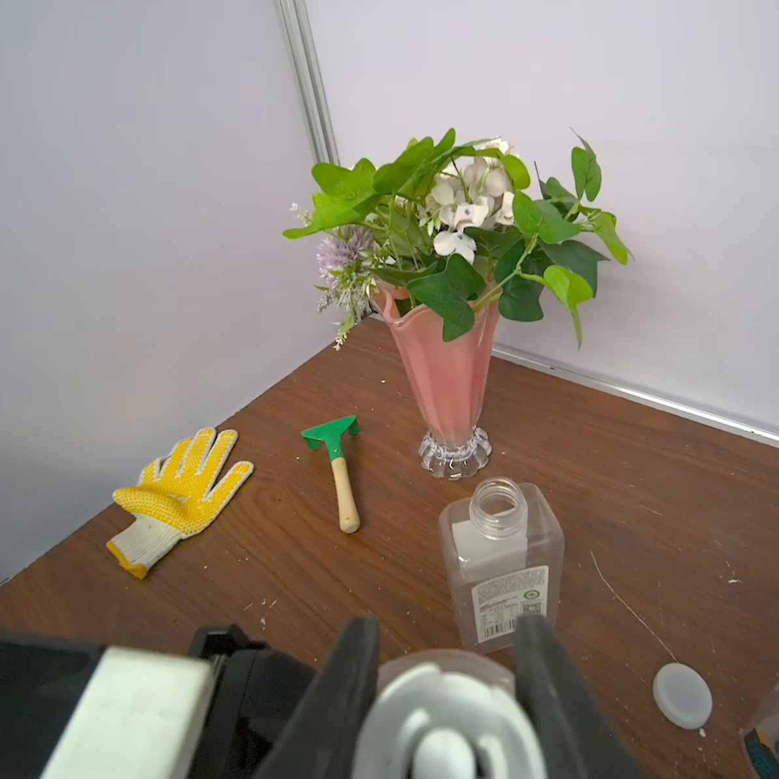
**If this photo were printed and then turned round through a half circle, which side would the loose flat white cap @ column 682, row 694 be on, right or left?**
left

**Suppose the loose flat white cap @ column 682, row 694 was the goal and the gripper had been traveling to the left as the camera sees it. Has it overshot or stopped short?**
overshot

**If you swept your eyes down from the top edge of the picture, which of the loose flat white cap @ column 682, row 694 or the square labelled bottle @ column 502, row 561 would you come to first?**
the square labelled bottle

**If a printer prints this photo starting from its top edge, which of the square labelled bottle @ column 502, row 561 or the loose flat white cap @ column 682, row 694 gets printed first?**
the square labelled bottle

